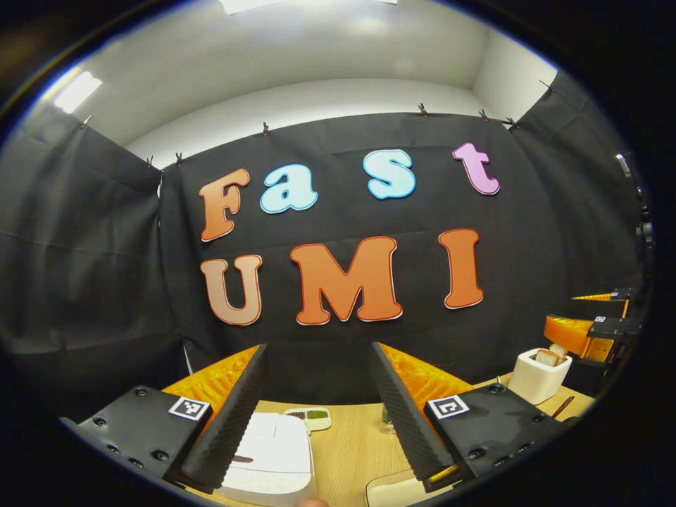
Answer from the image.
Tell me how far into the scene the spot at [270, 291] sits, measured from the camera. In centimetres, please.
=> 78.1 cm
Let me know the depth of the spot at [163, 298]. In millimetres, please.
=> 809 mm
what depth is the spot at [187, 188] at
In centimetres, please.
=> 95.2 cm
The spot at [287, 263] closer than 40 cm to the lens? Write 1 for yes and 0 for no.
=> 0
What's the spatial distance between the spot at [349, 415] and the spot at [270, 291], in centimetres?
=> 58.3 cm
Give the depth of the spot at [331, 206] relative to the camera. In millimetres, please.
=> 778 mm
